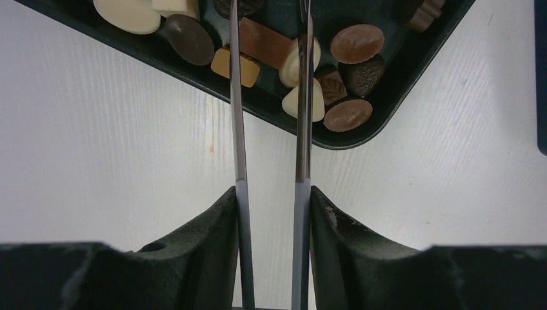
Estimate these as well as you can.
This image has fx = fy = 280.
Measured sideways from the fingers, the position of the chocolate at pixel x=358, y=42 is 2.2 inches right.
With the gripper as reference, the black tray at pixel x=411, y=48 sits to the right.
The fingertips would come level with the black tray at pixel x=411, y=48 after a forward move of 4.0 inches.
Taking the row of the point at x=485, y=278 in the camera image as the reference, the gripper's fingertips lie above it.
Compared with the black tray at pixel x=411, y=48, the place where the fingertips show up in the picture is lower.
